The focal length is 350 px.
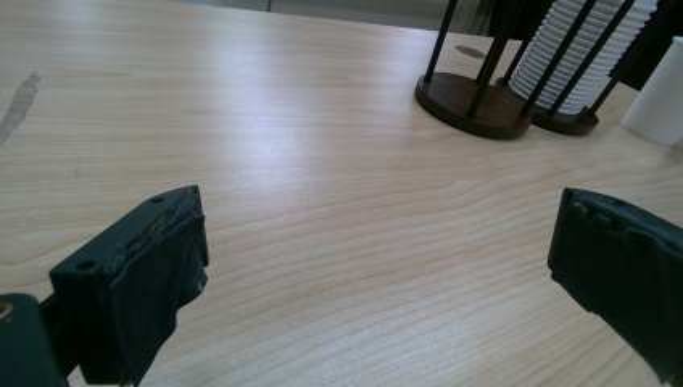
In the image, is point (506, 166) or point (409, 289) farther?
point (506, 166)

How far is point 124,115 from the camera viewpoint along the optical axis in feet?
0.678

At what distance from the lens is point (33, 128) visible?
181 mm

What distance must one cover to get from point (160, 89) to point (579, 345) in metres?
0.279

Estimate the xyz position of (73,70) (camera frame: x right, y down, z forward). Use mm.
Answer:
(-180, -83, 233)

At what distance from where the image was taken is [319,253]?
0.159 metres

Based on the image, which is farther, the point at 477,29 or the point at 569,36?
the point at 477,29

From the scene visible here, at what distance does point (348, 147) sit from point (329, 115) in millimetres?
42

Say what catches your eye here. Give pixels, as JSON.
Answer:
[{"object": "rack", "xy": [467, 100]}]

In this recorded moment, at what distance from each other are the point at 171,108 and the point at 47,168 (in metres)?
0.079

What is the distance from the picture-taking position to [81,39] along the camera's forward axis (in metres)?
0.269

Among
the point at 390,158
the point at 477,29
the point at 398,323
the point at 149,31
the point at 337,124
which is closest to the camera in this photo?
the point at 398,323

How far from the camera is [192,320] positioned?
0.404 feet

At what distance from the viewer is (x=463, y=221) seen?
0.199 m

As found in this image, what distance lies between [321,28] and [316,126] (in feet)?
0.795

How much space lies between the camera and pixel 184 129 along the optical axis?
209 mm

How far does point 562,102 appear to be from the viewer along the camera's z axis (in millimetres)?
318

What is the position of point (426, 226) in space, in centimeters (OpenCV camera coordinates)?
(4.5, 1.8, 18.8)
